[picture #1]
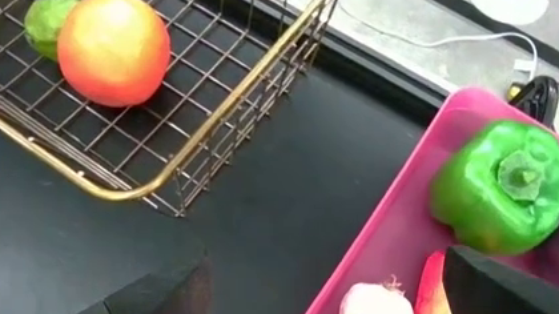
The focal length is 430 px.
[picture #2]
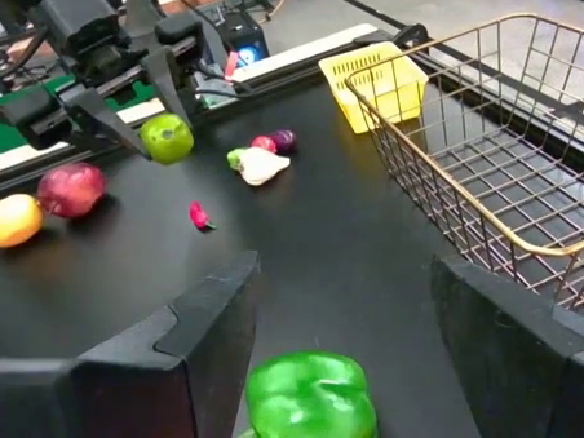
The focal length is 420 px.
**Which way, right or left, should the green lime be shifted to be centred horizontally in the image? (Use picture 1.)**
right

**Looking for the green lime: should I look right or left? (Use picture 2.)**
left

